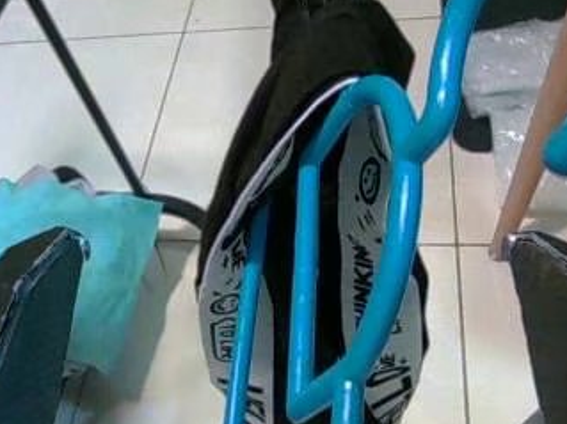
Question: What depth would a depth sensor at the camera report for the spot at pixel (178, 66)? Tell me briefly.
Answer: The depth is 56.7 in.

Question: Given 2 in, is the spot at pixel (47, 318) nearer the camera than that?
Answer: No.

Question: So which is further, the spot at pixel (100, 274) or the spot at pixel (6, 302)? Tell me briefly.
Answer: The spot at pixel (100, 274) lies farther out.

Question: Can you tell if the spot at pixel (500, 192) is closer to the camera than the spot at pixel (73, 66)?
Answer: No.

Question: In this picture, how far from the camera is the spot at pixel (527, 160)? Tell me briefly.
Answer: 37.3 in, roughly.

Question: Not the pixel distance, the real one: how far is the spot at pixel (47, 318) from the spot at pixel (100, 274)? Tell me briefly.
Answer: About 36.2 in, straight-line.

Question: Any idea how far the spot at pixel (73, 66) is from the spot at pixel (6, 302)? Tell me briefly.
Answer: Straight line: 32.1 in.

